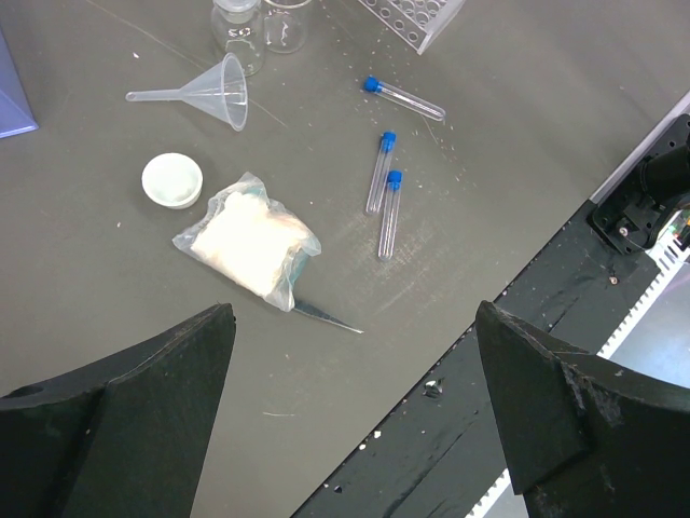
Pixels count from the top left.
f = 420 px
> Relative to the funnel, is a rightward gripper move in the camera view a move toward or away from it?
away from
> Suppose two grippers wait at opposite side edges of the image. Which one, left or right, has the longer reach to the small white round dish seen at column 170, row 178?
right
